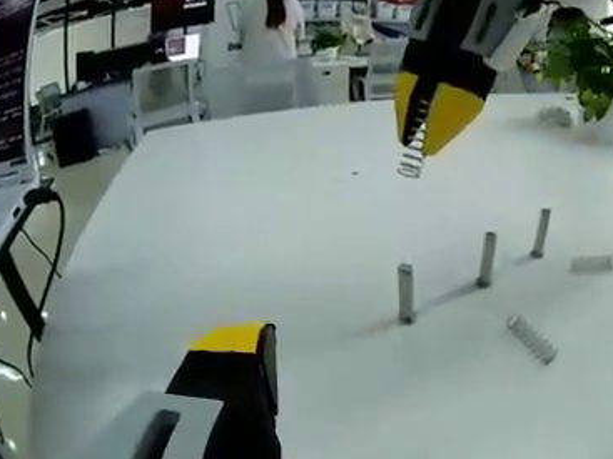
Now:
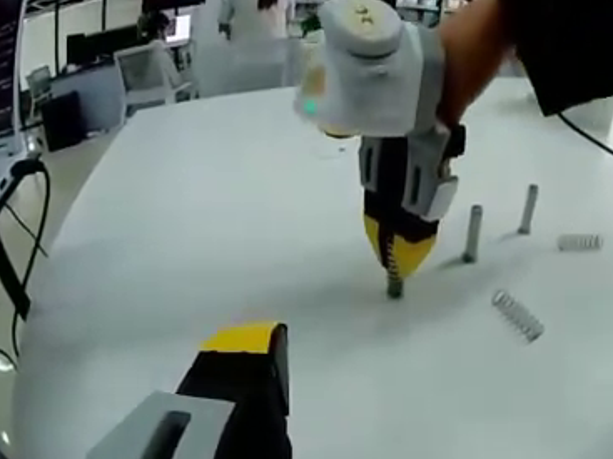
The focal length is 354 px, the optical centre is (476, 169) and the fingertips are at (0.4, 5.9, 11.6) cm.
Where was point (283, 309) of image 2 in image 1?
[297, 332]
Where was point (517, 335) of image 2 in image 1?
[531, 359]
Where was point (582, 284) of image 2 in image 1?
[594, 306]
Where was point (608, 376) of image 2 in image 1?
out of view
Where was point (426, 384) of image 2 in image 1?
[441, 408]
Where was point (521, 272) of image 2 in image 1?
[535, 296]
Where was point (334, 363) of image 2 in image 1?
[345, 383]
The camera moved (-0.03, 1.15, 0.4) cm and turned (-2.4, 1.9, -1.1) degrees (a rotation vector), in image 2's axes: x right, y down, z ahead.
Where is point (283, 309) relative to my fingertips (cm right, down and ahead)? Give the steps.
Same point in image 1: (297, 332)
Lens distortion: too large to triangulate
Estimated depth: about 24.3 cm
Right of the camera: about -15.9 cm
Down from the camera: about 11.5 cm
From the fingertips = (right, down, depth) - fingertips = (-15.9, 11.5, 24.3) - (0.4, 5.9, 11.6) = (-16.3, 5.6, 12.7) cm
Would closing now pinch that exact spot? no
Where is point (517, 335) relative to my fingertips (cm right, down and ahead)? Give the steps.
Same point in image 1: (531, 359)
Lens distortion: too large to triangulate
Estimated depth: about 26.0 cm
Right of the camera: about 3.2 cm
Down from the camera: about 13.3 cm
From the fingertips = (right, down, depth) - fingertips = (3.2, 13.3, 26.0) - (0.4, 5.9, 11.6) = (2.8, 7.4, 14.4) cm
Would closing now pinch that exact spot? no
